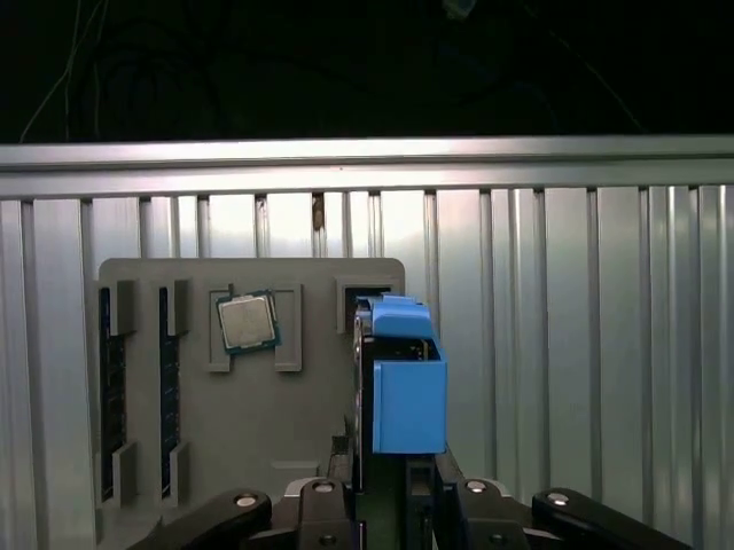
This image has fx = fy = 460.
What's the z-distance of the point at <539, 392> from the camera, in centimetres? around 33.1 centimetres
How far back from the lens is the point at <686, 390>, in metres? around 0.337 metres
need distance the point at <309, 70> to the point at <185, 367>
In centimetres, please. around 97.1 centimetres
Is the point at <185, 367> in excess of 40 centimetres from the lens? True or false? false
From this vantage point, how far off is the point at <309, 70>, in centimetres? around 109.5 centimetres
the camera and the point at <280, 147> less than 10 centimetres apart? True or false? false
